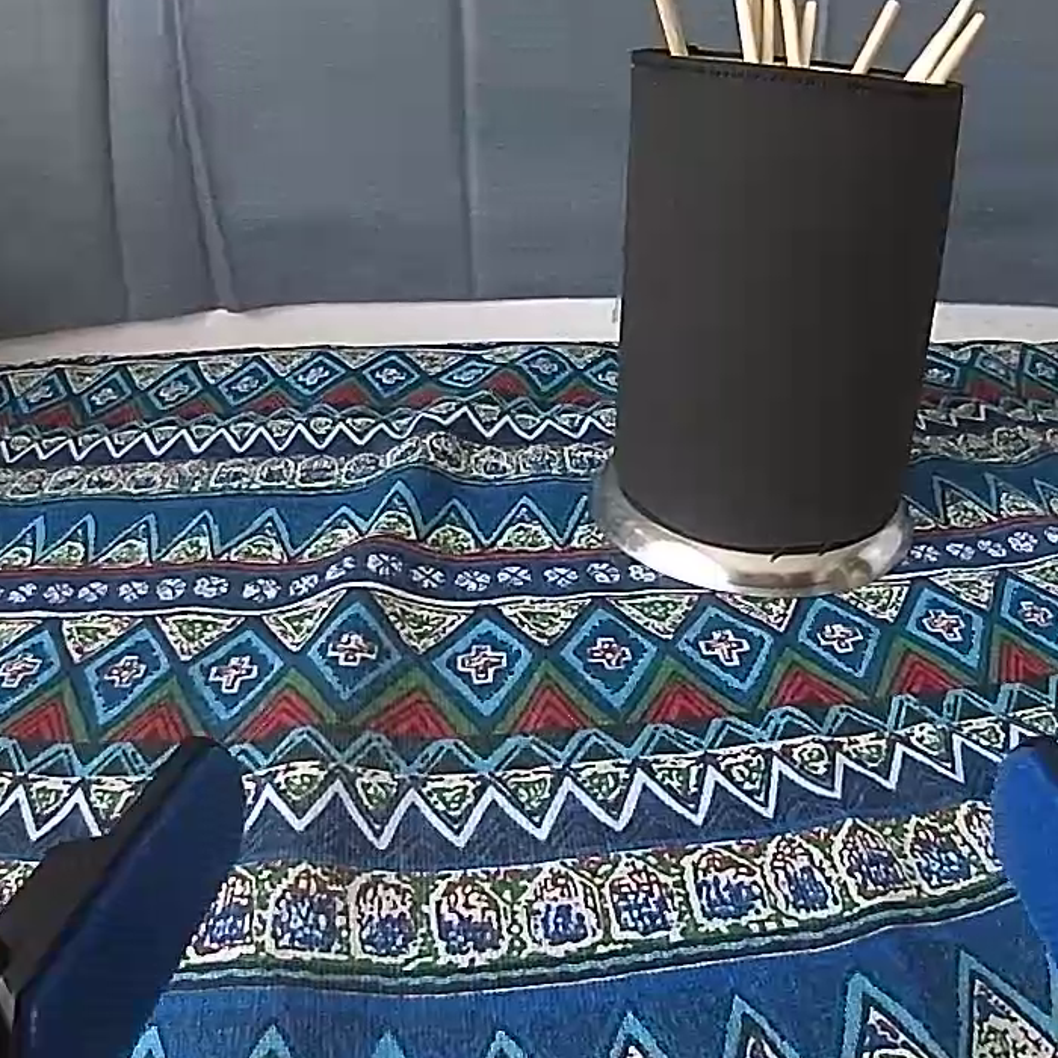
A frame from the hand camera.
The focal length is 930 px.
Prompt: Measure the straight-line distance from the black holder at (788,318) to the patterned tablecloth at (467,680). Measure in centimetres. Tell me briefly.
Response: approx 13.9 cm

Prompt: The black holder width, in centimetres? Tell me briefly.
Response: Maybe 9.9 cm.

